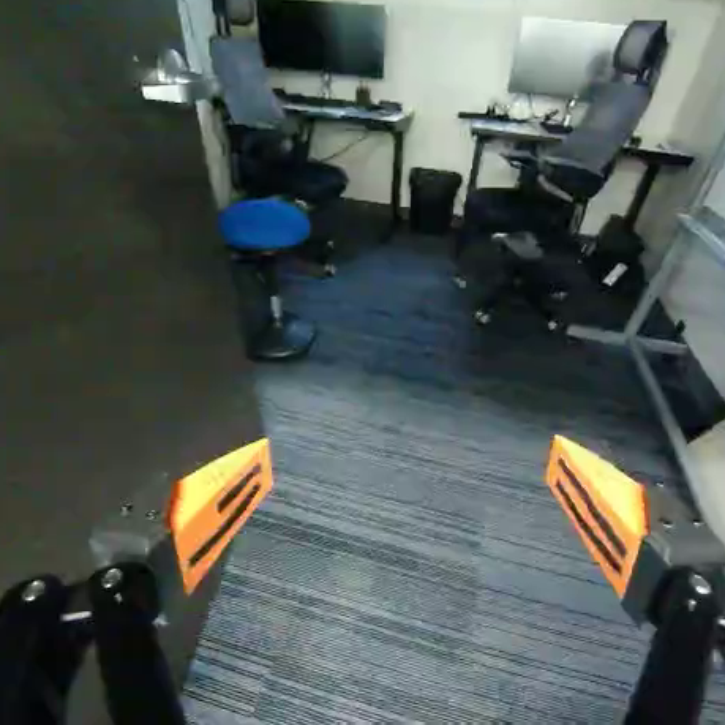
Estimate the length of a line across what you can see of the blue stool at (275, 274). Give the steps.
Actual size ~ 61.2 cm
Edge pixels: (258, 199), (295, 357)
Size in pixels = sqrt((295 - 258)**2 + (357 - 199)**2) = 162 px
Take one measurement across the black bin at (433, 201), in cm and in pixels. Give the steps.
Actual size ~ 32.0 cm
Edge pixels: (411, 199), (454, 204)
Size in pixels = sqrt((454 - 411)**2 + (204 - 199)**2) = 43 px
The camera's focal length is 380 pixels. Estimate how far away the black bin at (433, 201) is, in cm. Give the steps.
Distance = focal length * actual size / size in pixels = 380 * 32.0 / 43 = 282.8 cm
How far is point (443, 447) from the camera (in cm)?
132.8
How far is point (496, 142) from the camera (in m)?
2.652
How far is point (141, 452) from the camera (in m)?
0.601
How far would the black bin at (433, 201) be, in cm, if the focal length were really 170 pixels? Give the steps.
Distance = focal length * actual size / size in pixels = 170 * 32.0 / 43 = 126.5 cm
